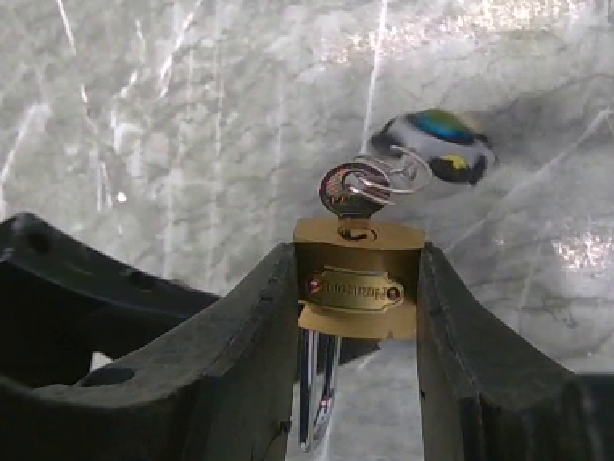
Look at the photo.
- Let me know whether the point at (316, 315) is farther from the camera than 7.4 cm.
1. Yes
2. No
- 1.
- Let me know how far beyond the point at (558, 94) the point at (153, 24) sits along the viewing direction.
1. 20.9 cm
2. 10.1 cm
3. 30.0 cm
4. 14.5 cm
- 2.
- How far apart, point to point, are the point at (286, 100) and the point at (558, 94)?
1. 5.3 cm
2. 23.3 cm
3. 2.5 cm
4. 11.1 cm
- 4.
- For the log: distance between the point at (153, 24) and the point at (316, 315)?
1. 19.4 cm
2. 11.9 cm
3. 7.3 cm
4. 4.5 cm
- 1.
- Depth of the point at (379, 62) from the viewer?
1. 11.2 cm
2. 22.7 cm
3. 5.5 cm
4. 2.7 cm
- 2.
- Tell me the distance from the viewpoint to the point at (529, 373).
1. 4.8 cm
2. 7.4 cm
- 2.
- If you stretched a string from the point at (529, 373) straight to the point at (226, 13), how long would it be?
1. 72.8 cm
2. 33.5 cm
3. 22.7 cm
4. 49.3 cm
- 3.
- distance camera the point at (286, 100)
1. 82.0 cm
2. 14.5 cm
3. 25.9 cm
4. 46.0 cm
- 3.
